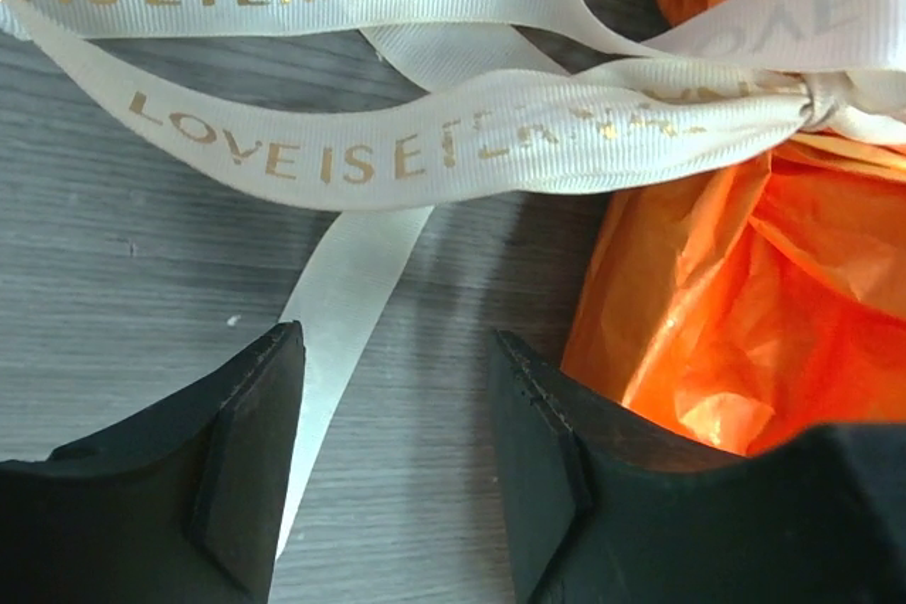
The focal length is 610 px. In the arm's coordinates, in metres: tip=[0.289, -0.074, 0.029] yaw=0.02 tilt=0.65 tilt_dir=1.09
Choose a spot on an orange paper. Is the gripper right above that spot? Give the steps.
Orange paper: pixel (793, 305)
Going straight down, the gripper lands at: (369, 317)
Error right in the picture ≈ 0.097 m
Error up in the picture ≈ 0.007 m
Picture right, in the arm's axes = (cos(yaw), sin(yaw)) = (cos(0.02), sin(0.02)) = (1.000, 0.020)
Picture up, in the arm's axes = (-sin(yaw), cos(yaw)) = (-0.020, 1.000)
Move = error right × picture right + error up × picture up = 0.097 × (1.000, 0.020) + 0.007 × (-0.020, 1.000) = (0.097, 0.009) m
Goal = tip + move = (0.289, -0.074) + (0.097, 0.009) = (0.386, -0.065) m
Length of the move = √(0.097² + 0.009²) = 0.097 m
Lined up (within 0.02 m)? 0.097 ≥ 0.02, so no
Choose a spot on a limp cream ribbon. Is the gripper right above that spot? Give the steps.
Limp cream ribbon: pixel (821, 51)
Going straight down, the gripper lands at: (369, 317)
Error right in the picture ≈ 0.054 m
Error up in the picture ≈ 0.066 m
Picture right, in the arm's axes = (cos(yaw), sin(yaw)) = (cos(0.02), sin(0.02)) = (1.000, 0.020)
Picture up, in the arm's axes = (-sin(yaw), cos(yaw)) = (-0.020, 1.000)
Move = error right × picture right + error up × picture up = 0.054 × (1.000, 0.020) + 0.066 × (-0.020, 1.000) = (0.053, 0.067) m
Goal = tip + move = (0.289, -0.074) + (0.053, 0.067) = (0.342, -0.007) m
Length of the move = √(0.053² + 0.067²) = 0.085 m
Lined up (within 0.02 m)? 0.085 ≥ 0.02, so no
